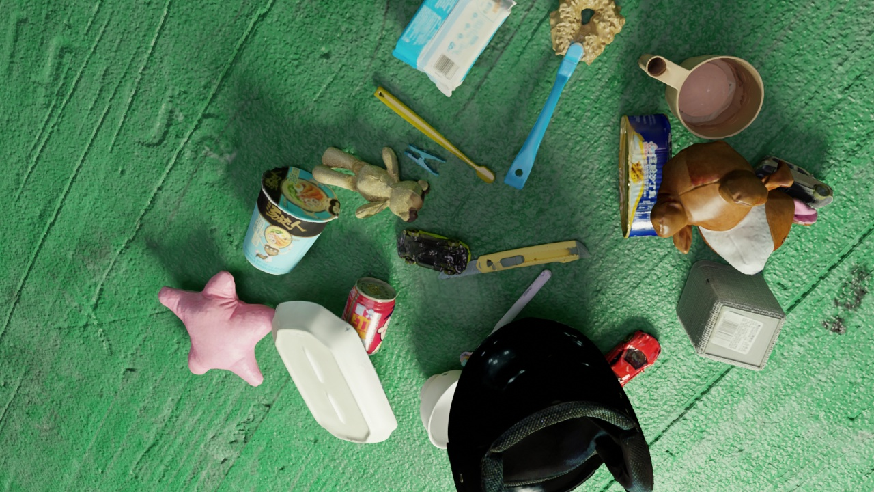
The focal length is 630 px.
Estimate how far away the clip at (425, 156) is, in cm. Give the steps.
Opposite edges: (404, 153), (438, 172)
Real span ≈ 5.2 cm
Span in the image = √((438 − 404)² + (172 − 153)²) = 39 px
Depth = focal length × real span ÷ span in the image = 630 × 5.2 ÷ 39 = 84.0 cm
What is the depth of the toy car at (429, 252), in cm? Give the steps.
Opposite edges: (397, 241), (470, 260)
Real span ≈ 10.3 cm
Span in the image = √((470 − 397)² + (260 − 241)²) = 75 px
Depth = focal length × real span ÷ span in the image = 630 × 10.3 ÷ 75 = 86.5 cm
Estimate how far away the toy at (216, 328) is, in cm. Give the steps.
Opposite edges: (167, 307), (272, 308)
Real span ≈ 15.8 cm
Span in the image = √((272 − 167)² + (308 − 307)²) = 105 px
Depth = focal length × real span ÷ span in the image = 630 × 15.8 ÷ 105 = 94.8 cm
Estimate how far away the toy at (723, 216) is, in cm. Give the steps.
Opposite edges: (662, 170), (816, 221)
Real span ≈ 17.9 cm
Span in the image = √((816 − 662)² + (221 − 170)²) = 162 px
Depth = focal length × real span ÷ span in the image = 630 × 17.9 ÷ 162 = 69.6 cm
